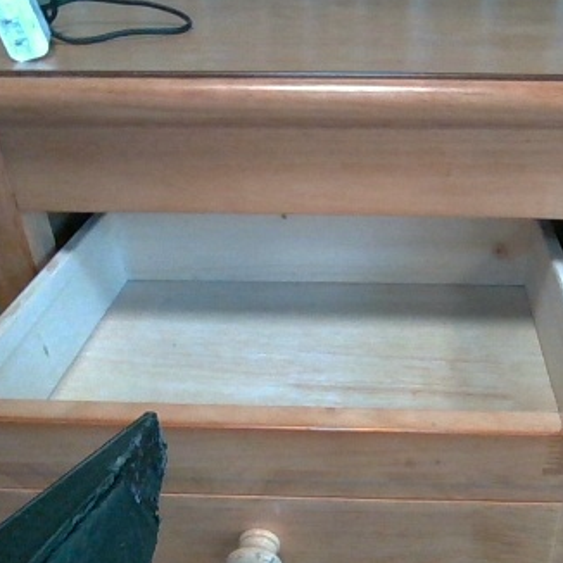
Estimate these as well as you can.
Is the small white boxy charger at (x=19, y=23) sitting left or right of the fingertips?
left
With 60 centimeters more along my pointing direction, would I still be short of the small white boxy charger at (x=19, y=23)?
no
